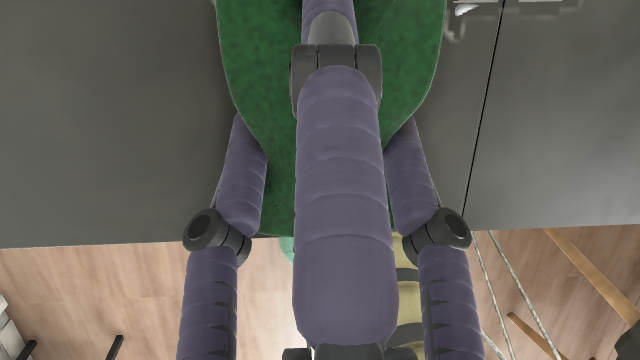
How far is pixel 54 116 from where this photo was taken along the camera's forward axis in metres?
0.15

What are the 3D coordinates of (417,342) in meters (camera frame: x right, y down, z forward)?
(0.131, 0.218, 0.536)

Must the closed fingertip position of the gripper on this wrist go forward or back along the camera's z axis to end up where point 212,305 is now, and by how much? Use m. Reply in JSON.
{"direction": "back", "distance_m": 0.031}

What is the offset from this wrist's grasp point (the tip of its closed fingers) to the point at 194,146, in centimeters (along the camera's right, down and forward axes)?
(-5.2, 1.0, 3.1)

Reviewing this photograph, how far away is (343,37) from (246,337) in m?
1.53

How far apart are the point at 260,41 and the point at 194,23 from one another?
3.9 centimetres

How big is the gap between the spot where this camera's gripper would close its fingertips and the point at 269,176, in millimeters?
29

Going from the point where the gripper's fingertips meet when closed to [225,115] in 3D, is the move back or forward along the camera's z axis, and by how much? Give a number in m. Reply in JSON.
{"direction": "forward", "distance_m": 0.025}

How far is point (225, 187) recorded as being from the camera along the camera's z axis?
0.12m

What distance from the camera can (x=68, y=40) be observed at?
0.14 meters

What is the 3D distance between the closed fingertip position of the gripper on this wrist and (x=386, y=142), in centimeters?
2.3

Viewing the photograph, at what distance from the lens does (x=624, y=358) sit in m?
0.96

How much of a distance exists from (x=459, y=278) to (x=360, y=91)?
0.06m

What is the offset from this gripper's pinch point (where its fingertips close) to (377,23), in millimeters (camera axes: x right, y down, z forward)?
(14, -21, -16)

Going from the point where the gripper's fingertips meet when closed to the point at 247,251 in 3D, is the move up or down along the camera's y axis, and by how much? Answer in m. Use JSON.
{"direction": "down", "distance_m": 0.044}

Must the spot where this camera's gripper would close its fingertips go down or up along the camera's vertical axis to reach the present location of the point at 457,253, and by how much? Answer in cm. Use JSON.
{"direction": "down", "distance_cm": 4.3}

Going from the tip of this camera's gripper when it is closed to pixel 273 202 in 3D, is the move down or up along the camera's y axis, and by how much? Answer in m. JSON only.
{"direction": "down", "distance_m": 0.031}

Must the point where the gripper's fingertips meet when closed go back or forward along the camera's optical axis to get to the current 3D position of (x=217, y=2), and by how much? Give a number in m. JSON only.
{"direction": "back", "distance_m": 0.022}

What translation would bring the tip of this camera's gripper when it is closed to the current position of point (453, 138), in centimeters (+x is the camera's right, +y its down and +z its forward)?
(5.3, 0.6, 3.6)

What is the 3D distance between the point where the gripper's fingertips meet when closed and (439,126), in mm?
57
